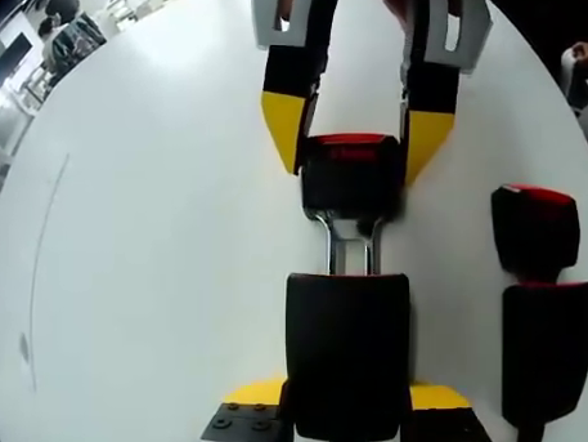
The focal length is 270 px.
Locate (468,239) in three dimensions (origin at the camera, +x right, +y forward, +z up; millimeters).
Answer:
(95, 127, -8)

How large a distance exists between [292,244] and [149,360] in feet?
0.402

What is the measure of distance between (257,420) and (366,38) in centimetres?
28.1

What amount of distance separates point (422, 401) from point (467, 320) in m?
0.064

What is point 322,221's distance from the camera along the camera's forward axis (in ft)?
0.460

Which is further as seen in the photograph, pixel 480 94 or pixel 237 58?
pixel 237 58

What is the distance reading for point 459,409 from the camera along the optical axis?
60 millimetres

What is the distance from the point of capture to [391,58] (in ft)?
0.621

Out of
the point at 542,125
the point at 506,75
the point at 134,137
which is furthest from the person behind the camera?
the point at 134,137

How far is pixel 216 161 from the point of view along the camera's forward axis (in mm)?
182

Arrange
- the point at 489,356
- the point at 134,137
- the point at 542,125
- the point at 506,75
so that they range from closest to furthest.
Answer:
the point at 489,356, the point at 542,125, the point at 506,75, the point at 134,137

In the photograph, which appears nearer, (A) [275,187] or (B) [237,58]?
(A) [275,187]

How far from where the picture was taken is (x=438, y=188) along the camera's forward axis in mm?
141

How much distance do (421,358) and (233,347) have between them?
0.100 m

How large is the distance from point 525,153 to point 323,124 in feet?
0.478

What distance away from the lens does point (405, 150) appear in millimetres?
120

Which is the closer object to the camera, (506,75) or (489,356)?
(489,356)

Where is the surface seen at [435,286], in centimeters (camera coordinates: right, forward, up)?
(7.2, 12.3, -3.3)

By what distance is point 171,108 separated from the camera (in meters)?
0.222

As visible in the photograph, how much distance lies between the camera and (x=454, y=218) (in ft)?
0.436

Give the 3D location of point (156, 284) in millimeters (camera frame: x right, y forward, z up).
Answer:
(-93, 160, -38)

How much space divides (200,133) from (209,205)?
67 millimetres

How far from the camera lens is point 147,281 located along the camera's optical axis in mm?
163
